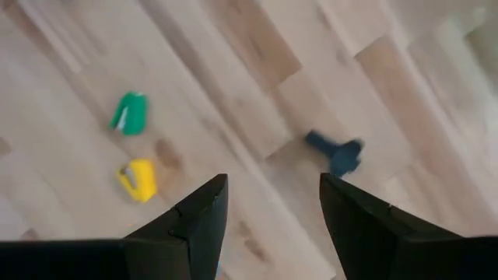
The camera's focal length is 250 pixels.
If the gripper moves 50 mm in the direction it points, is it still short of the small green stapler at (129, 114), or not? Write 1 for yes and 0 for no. 1
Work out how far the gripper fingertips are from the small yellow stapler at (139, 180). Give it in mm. 170
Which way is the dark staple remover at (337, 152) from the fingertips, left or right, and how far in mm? right by 58
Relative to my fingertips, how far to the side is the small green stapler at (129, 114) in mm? left by 121
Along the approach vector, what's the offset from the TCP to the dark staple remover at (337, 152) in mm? 96
